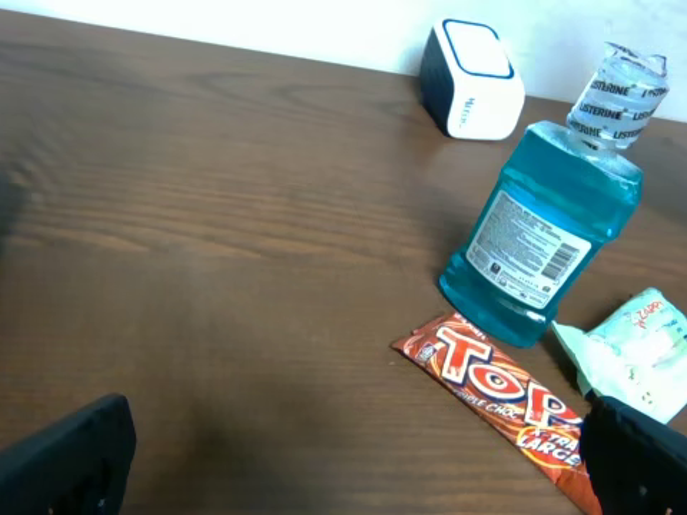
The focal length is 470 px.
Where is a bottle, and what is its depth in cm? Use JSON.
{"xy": [567, 193], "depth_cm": 23.8}
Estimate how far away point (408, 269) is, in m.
0.338
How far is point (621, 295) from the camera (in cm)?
37.3
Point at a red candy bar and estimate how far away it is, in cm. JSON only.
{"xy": [445, 348], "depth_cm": 27.2}
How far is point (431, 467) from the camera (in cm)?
23.7
